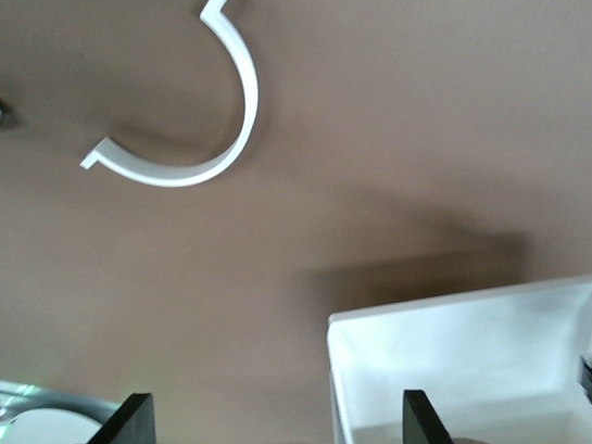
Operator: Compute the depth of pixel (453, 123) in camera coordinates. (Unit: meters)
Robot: 0.368
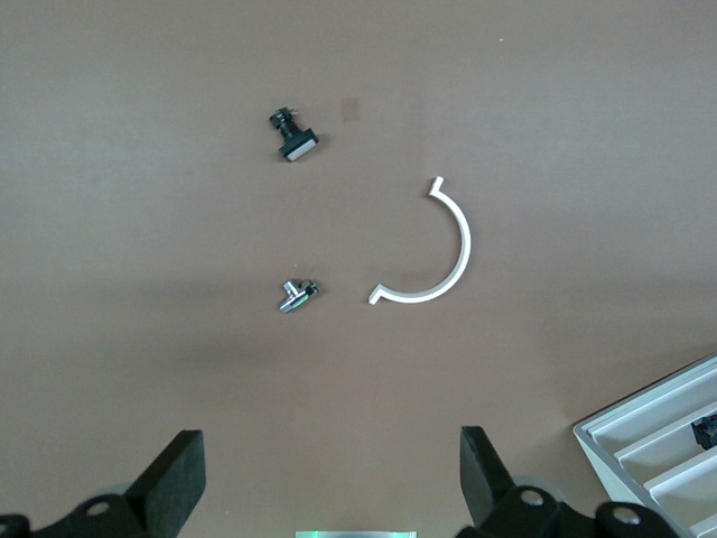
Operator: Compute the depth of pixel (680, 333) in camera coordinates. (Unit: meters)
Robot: 0.624
